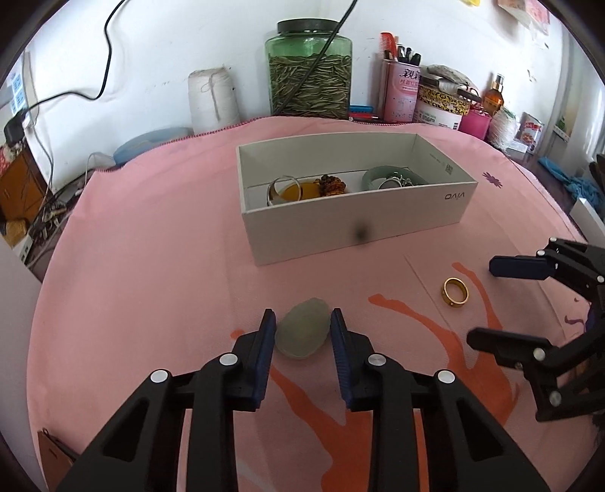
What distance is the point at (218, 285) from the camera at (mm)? 146
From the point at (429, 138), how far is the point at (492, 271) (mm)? 262
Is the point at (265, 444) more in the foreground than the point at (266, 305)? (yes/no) Yes
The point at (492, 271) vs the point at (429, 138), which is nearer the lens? point at (492, 271)
